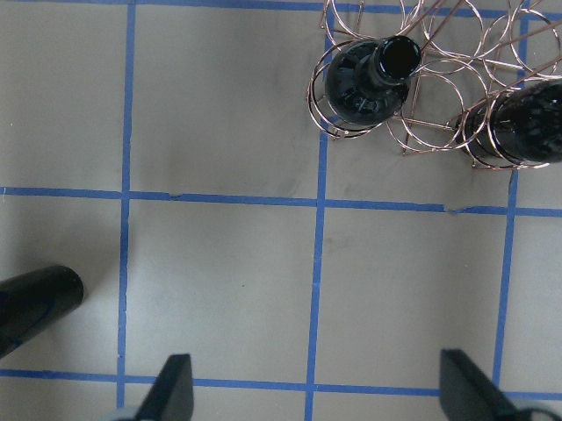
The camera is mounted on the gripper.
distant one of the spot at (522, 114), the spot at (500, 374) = the spot at (500, 374)
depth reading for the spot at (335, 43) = 49.1 cm
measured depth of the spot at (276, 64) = 49.4 cm
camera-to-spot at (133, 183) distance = 50.5 cm
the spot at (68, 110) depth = 49.9 cm
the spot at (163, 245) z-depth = 51.0 cm
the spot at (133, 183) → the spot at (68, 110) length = 12.0 cm
